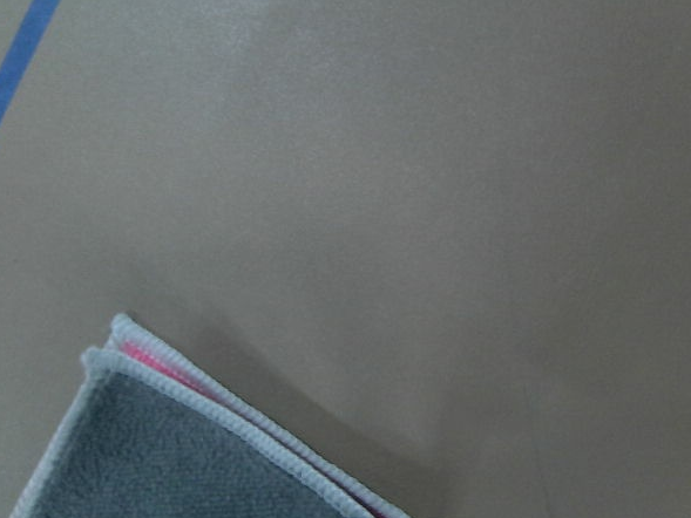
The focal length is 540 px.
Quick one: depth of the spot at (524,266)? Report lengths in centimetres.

about 16 cm

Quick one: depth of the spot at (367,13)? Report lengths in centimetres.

about 17 cm

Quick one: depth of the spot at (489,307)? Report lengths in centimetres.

about 16 cm

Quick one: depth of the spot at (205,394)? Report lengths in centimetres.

about 18 cm

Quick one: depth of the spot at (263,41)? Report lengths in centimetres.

about 17 cm

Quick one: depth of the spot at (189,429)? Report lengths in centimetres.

about 17 cm

